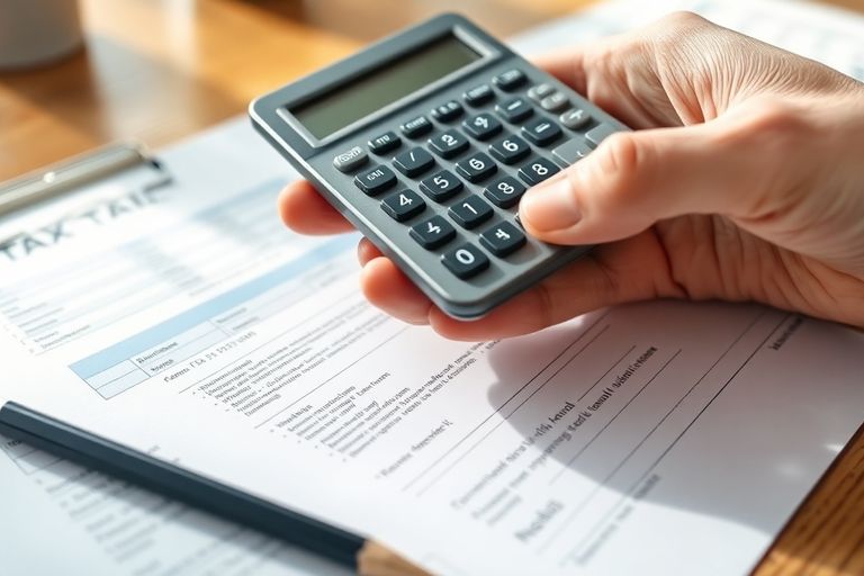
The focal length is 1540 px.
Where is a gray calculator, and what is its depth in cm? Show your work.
Position in the image: (437, 155)
Opposite edges: (291, 83), (585, 249)
Apparent size = sqrt((585 - 291)^2 + (249 - 83)^2) = 338 px
True size ≈ 10.3 cm
Distance from the camera = focal length * true size / apparent size = 1540 * 10.3 / 338 = 46.9 cm
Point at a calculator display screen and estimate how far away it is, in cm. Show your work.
Position in the image: (383, 87)
Opposite edges: (302, 124), (470, 47)
Apparent size = sqrt((470 - 302)^2 + (124 - 47)^2) = 185 px
True size ≈ 5.9 cm
Distance from the camera = focal length * true size / apparent size = 1540 * 5.9 / 185 = 49.1 cm
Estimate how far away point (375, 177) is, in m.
0.46
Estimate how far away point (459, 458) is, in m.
0.41
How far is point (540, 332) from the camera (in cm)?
45.8
